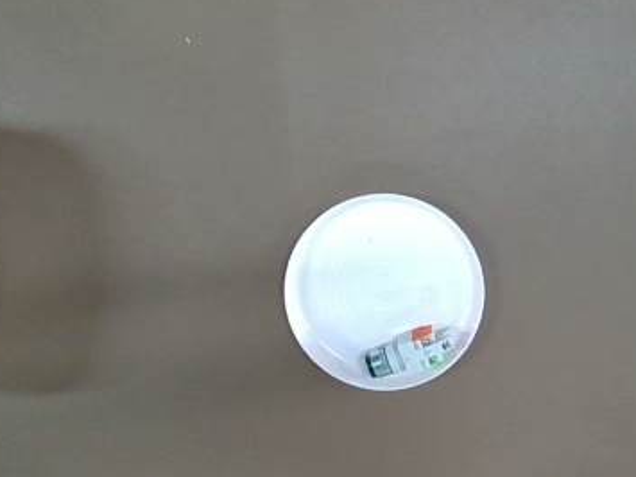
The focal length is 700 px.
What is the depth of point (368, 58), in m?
0.628
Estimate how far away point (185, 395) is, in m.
0.676
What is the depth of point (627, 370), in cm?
66.4
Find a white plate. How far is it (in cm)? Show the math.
Location: (386, 266)
Edge pixels: (285, 292), (484, 292)
Span in pixels = 484 - 285 = 199 px
Actual span ~ 18.5 cm
Depth = focal length * actual span / span in pixels = 700 * 18.5 / 199 = 65.1 cm
